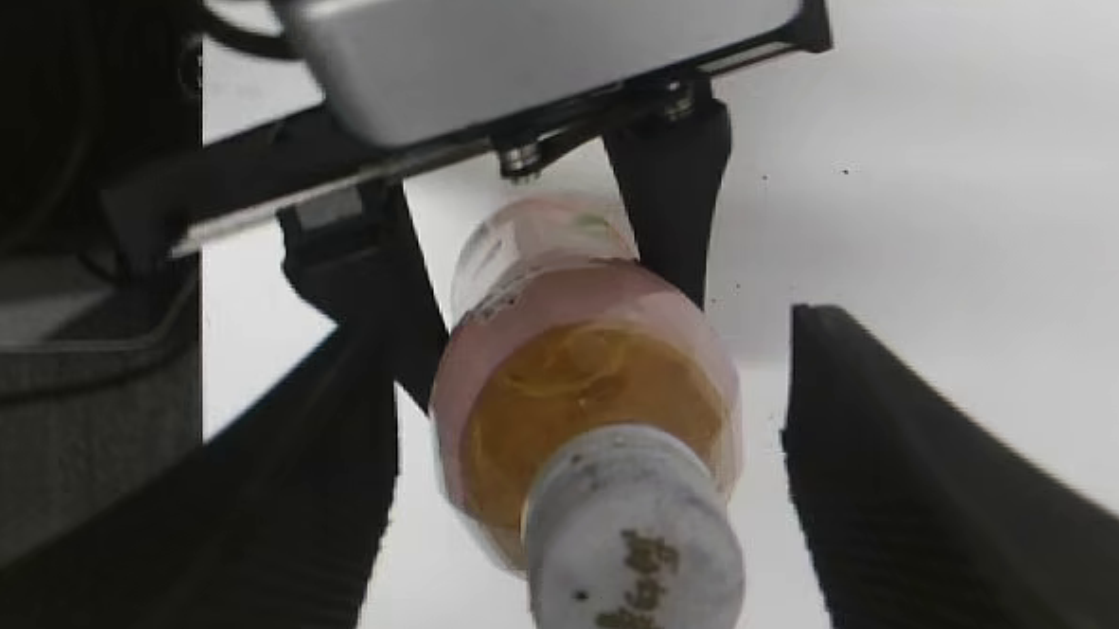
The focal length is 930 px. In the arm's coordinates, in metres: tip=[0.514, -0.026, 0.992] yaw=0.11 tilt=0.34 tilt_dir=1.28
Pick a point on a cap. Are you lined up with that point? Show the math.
Cap: pixel (631, 561)
Going straight down, the gripper lands at: (558, 291)
Error right in the picture ≈ 0.003 m
Error up in the picture ≈ -0.021 m
Picture right, in the arm's axes = (cos(yaw), sin(yaw)) = (cos(0.11), sin(0.11)) = (0.994, 0.110)
Picture up, in the arm's axes = (-sin(yaw), cos(yaw)) = (-0.110, 0.994)
Move = error right * picture right + error up * picture up = 0.003 * (0.994, 0.110) + (-0.021) * (-0.110, 0.994) = (0.005, -0.021) m
New position = tip + move = (0.514, -0.026) + (0.005, -0.021) = (0.519, -0.047) m
Length of the move = sqrt(0.005^2 + (-0.021)^2) = 0.022 m
Lined up (within 0.02 m)? 0.022 >= 0.02, so no
